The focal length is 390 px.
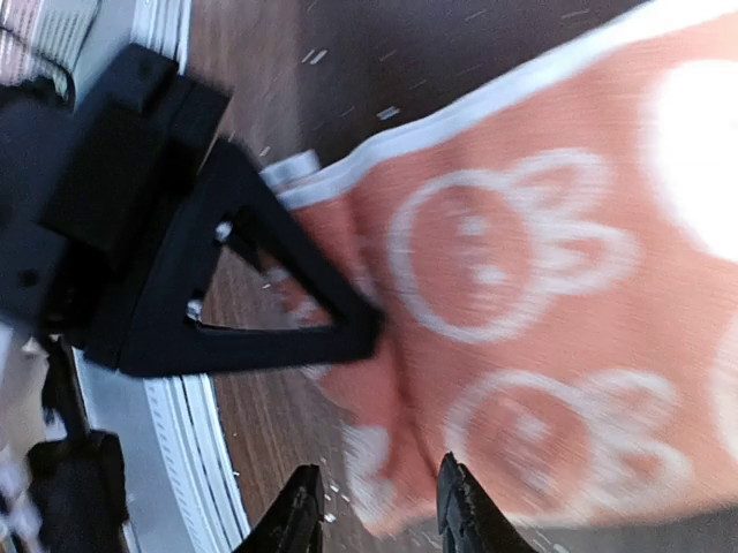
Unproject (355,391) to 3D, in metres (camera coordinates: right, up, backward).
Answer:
(-0.006, -0.038, -0.124)

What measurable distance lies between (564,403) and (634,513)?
5.0 centimetres

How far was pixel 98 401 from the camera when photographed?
46.7cm

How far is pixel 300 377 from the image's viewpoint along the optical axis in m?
0.174

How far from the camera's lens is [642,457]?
0.271ft

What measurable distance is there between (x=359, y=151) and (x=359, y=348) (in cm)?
6.7

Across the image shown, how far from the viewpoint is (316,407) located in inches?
6.64

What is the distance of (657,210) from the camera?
7.7 centimetres

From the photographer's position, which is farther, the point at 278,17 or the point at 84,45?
the point at 84,45

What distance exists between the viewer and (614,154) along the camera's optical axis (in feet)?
0.268

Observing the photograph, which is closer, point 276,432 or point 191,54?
point 276,432

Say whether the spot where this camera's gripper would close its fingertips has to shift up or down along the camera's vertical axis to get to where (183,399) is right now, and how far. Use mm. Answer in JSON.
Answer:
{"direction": "down", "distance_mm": 38}

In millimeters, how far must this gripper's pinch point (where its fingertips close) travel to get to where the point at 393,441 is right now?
29

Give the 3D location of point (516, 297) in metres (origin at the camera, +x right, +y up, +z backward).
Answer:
(0.039, -0.006, -0.103)

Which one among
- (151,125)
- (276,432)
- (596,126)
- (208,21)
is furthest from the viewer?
(208,21)

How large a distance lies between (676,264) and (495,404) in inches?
2.57

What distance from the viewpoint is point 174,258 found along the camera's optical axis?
8.0 centimetres

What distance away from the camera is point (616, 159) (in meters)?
0.082

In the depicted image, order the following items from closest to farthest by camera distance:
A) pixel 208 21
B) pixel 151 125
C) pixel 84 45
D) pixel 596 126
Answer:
pixel 151 125 < pixel 596 126 < pixel 208 21 < pixel 84 45

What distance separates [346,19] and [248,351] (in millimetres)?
139

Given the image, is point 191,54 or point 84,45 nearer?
point 191,54

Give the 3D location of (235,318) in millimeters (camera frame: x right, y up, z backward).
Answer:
(-75, -24, -201)

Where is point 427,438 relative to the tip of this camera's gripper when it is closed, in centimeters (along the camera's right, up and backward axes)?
(1.6, 0.0, -2.9)

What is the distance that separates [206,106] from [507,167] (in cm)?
7.7

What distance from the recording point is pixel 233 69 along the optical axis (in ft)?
0.632

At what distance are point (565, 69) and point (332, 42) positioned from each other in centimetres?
10.3

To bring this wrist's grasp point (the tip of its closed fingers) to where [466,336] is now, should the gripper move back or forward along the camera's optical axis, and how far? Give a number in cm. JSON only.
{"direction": "forward", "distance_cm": 2.0}
